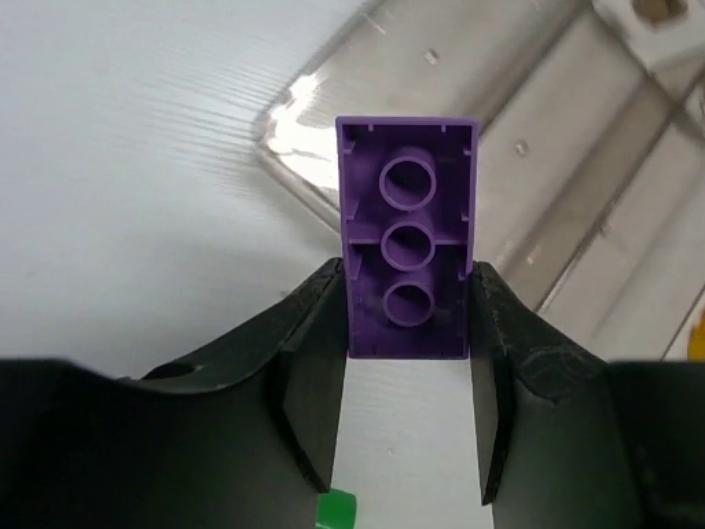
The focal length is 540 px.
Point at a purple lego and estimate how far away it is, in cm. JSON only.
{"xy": [407, 169], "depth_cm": 13.9}
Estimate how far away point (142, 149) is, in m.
0.264
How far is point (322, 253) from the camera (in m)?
0.292
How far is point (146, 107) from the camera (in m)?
0.266
